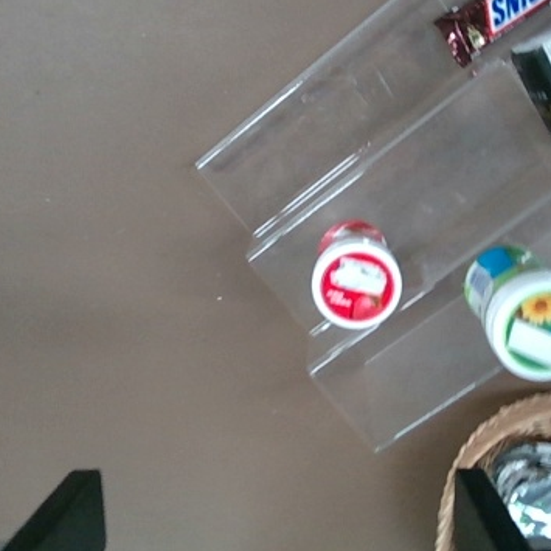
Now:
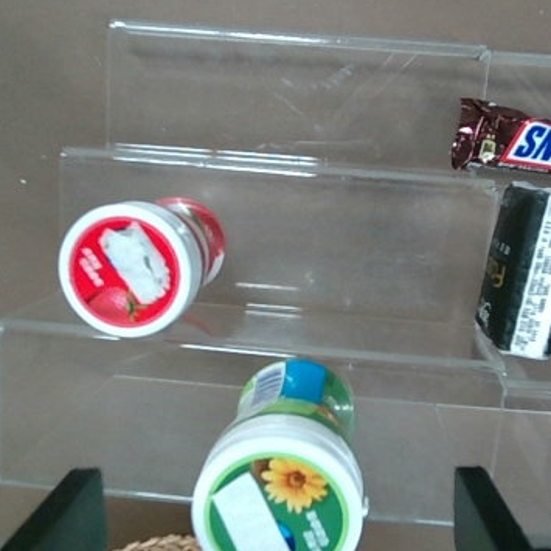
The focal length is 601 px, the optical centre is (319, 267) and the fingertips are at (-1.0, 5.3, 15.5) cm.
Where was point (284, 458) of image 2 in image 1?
[526, 300]
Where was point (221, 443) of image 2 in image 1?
[488, 322]
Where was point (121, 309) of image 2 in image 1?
[371, 306]
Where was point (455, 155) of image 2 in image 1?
[459, 59]
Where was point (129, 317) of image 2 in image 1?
[378, 306]
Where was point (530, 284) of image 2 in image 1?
out of view
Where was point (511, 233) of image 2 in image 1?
[538, 83]
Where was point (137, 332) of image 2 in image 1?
[388, 311]
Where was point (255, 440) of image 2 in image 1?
[503, 305]
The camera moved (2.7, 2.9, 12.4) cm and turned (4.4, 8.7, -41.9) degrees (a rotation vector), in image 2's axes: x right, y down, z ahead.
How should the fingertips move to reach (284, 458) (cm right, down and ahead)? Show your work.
Match in image 1: (526, 300)
Lens distortion: small
Without the rotation = (526, 300) rotated by (-4.4, -8.7, 41.9) degrees = (350, 437)
Disparity in x = 350 - 284 = 66 px
Pixels from centre = 350 - 319 = 31 px
Depth = (focal length · move right - pixels from centre · move ahead) / disparity = (601 · 2.7 - 31 · 12.4) / 66 = (1622.7 - 384.4) / 66 = 1238.3 / 66 = 18.8 cm
Right of the camera = (x - centre x) · depth / focal length = (284 - 319) · 18.8 / 601 = -1.1 cm
Down from the camera = (y - centre y) · depth / focal length = (458 - 267) · 18.8 / 601 = 6.0 cm
From the fingertips = (right, down, depth) - fingertips = (-1.1, 6.0, 18.8) - (-1.0, 5.3, 15.5) = (-0.1, 0.7, 3.3) cm
Between the fingers? no
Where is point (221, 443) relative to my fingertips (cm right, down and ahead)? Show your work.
Match in image 1: (488, 322)
Lens distortion: small
Without the rotation = (488, 322) rotated by (-4.4, -8.7, 41.9) degrees = (308, 430)
Disparity in x = 308 - 221 = 87 px
Pixels from centre = 308 - 319 = -11 px
Depth = (focal length · move right - pixels from centre · move ahead) / disparity = (601 · 2.7 - (-11) · 12.4) / 87 = (1622.7 - (-136.4)) / 87 = 1759.1 / 87 = 20.2 cm
Right of the camera = (x - centre x) · depth / focal length = (221 - 319) · 20.2 / 601 = -3.3 cm
Down from the camera = (y - centre y) · depth / focal length = (443 - 267) · 20.2 / 601 = 5.9 cm
From the fingertips = (right, down, depth) - fingertips = (-3.3, 5.9, 20.2) - (-1.0, 5.3, 15.5) = (-2.3, 0.6, 4.7) cm
Between the fingers? no
